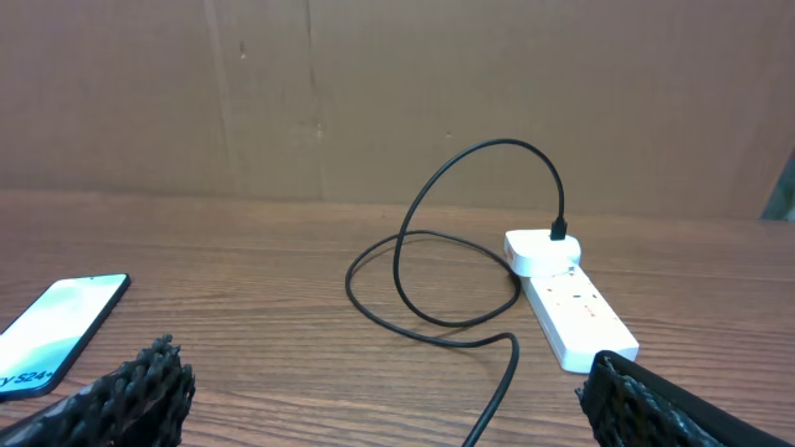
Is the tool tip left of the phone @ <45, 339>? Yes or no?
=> no
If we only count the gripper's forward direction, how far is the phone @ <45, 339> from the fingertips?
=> 7.9in
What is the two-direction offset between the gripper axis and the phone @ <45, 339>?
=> left 12.0in; down 6.6in
